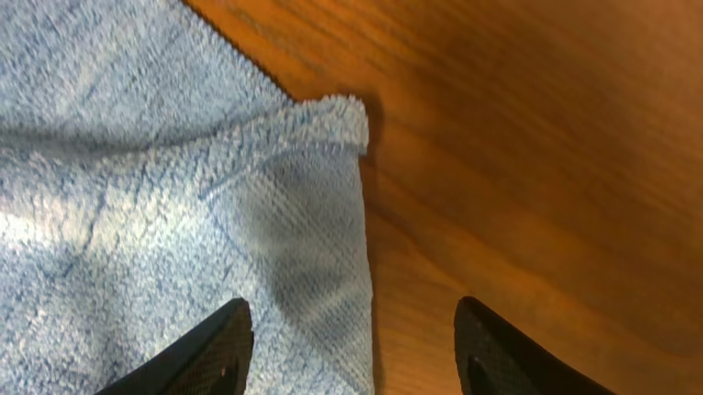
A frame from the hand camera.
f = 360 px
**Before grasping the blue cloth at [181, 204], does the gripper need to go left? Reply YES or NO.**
YES

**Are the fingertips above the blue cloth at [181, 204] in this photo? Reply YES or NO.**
NO

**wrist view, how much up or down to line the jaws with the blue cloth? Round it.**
up 0.02 m

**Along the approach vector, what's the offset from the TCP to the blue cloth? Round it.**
approximately 0.03 m

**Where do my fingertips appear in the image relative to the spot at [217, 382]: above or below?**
above

